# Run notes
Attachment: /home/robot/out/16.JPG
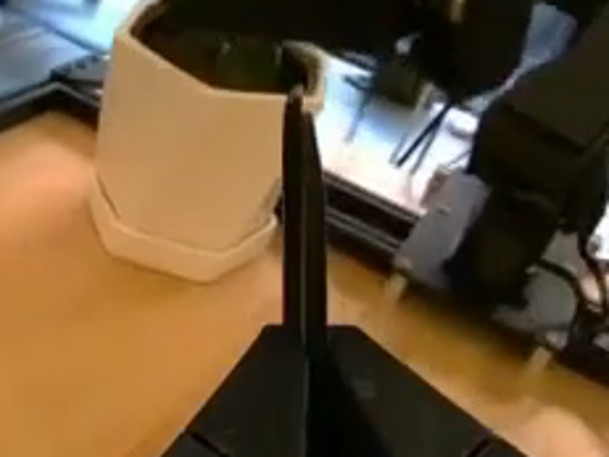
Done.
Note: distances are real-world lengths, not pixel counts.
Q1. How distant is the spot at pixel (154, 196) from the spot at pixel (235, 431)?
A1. 45.6cm

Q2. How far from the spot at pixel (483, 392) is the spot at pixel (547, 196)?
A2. 13.1cm

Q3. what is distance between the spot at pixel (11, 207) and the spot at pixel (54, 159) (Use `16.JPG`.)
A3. 7.4cm

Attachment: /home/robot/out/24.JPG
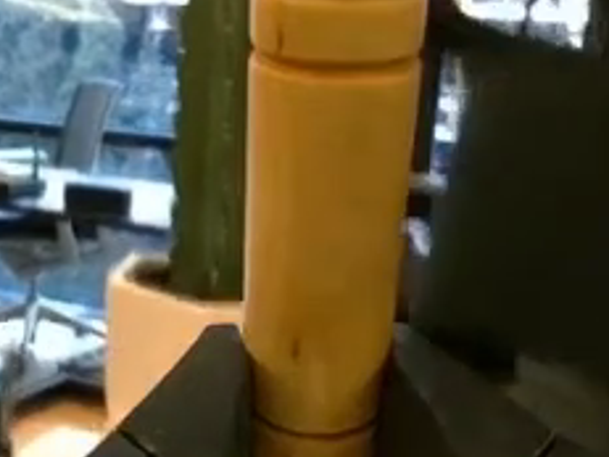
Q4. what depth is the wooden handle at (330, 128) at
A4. 8.6cm

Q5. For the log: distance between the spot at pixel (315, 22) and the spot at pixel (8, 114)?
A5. 390.1cm

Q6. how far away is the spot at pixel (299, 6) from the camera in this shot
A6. 8.2cm

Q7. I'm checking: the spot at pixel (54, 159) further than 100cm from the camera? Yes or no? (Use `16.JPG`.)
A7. No

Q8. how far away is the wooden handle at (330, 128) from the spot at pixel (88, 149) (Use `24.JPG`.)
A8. 323.2cm

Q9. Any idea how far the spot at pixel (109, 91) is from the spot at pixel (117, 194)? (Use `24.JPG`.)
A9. 123.0cm

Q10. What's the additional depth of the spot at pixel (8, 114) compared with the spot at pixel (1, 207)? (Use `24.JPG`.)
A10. 165.5cm

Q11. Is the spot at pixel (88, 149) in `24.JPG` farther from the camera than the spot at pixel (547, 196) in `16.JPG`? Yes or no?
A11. Yes

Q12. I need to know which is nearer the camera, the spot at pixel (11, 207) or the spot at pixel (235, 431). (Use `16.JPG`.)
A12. The spot at pixel (235, 431)

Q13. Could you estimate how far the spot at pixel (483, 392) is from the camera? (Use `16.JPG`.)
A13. 55.4cm

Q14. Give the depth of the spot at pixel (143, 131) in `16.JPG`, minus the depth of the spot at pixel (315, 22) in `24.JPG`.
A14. 41.8cm

